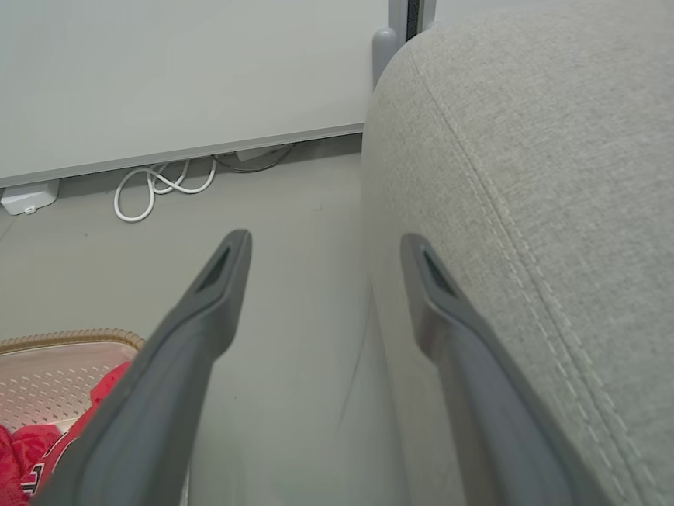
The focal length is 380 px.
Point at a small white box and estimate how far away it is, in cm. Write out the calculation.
Location: (29, 197)
Opposite edges: (2, 204), (56, 194)
Size in pixels = sqrt((56 - 2)**2 + (204 - 194)**2) = 55 px
True size ~ 9.9 cm
Depth = focal length * true size / size in pixels = 380 * 9.9 / 55 = 68.4 cm
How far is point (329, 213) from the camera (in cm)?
64.9
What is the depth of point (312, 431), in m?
0.415
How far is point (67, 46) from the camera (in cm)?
53.9
